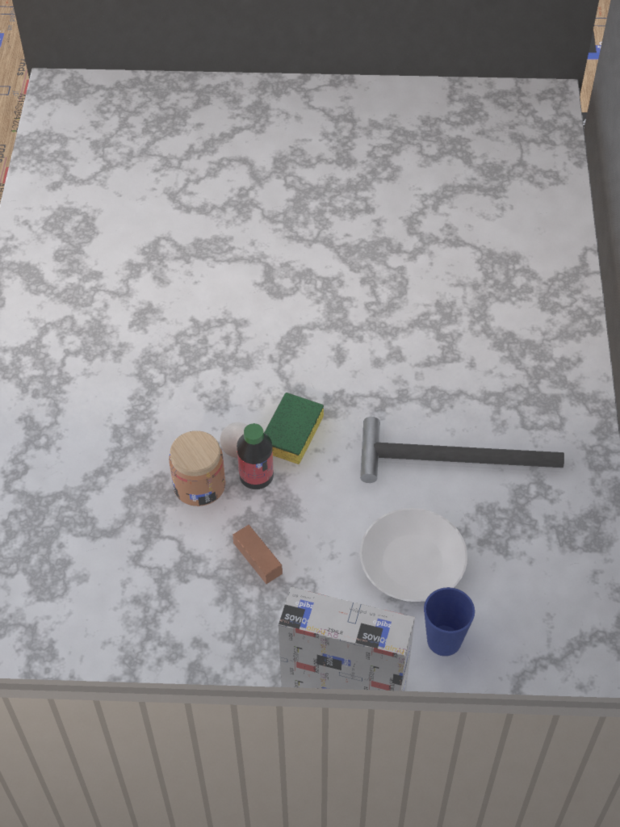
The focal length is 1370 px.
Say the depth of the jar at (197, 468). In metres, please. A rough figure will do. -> The camera is 2.0 m from the jar at (197, 468).
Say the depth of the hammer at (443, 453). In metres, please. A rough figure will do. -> The camera is 2.2 m from the hammer at (443, 453).
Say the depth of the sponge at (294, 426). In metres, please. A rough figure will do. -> The camera is 2.2 m from the sponge at (294, 426).
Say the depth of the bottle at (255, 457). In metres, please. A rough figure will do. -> The camera is 2.1 m from the bottle at (255, 457).
